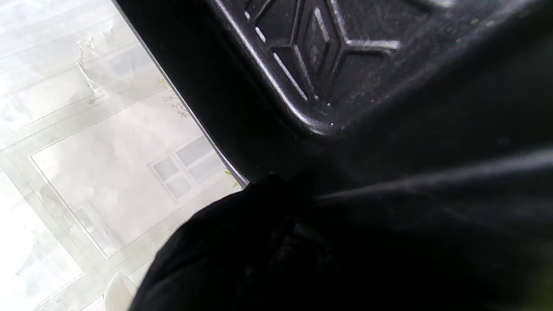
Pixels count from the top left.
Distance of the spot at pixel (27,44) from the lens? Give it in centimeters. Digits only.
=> 42.7
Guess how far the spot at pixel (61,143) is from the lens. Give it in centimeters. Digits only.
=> 41.7
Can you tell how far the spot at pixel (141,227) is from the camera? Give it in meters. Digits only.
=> 0.439
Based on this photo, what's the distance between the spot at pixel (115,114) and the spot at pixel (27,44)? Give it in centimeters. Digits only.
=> 19.8
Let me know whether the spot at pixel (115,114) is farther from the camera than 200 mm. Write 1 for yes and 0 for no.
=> 1
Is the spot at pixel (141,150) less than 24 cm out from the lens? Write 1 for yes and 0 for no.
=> 0
